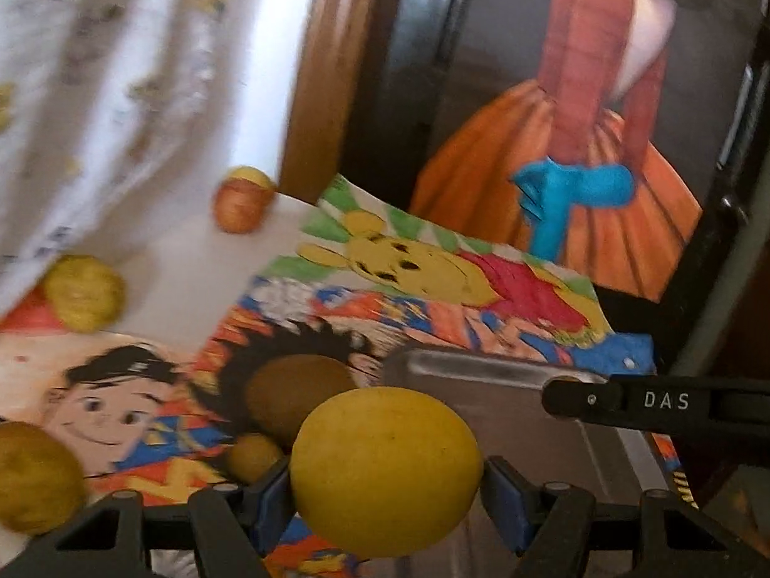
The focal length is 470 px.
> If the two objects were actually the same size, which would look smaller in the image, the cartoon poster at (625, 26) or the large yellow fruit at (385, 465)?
the cartoon poster
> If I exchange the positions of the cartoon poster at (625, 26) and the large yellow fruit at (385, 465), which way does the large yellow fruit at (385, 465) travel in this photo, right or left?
right
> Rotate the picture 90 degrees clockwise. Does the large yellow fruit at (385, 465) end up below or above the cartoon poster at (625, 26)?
above
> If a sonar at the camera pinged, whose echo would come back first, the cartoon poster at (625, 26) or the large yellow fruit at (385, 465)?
the large yellow fruit
